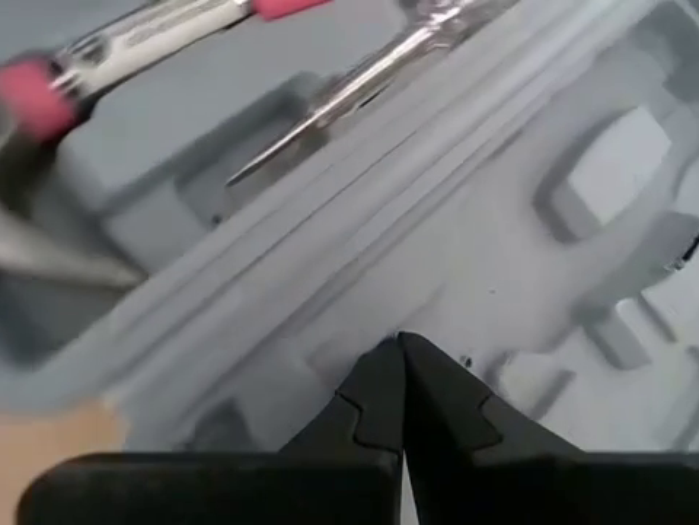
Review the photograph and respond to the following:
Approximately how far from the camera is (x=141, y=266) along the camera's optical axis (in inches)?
3.47

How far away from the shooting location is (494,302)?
0.116m

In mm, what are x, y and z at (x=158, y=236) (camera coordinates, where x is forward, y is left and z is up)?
(88, 35, 5)

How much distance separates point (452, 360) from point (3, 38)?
9.9 cm

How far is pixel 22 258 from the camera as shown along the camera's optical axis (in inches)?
3.26

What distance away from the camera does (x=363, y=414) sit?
6.4 cm

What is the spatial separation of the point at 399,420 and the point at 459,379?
0.017 meters

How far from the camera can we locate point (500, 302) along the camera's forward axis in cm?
11.6

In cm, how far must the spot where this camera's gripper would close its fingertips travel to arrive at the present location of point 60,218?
7.5

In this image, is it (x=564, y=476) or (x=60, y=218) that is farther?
(x=60, y=218)

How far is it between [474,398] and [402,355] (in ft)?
0.067

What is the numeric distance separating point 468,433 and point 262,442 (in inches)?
1.84

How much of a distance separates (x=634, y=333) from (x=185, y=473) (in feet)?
0.409

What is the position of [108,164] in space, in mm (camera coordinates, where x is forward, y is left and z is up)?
(83, 42, 17)

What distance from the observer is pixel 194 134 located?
0.289ft

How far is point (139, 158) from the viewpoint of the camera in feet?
0.278

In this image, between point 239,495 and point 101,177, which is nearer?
point 239,495

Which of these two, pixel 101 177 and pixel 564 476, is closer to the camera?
pixel 564 476

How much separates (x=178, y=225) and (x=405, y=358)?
49mm

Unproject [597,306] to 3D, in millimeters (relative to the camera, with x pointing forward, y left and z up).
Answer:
(125, -67, -12)

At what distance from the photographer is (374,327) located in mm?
104

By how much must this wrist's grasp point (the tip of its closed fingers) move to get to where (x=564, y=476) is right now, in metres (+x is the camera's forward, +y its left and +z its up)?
(-0.070, -0.005, 0.003)

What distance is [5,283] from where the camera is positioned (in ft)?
0.279
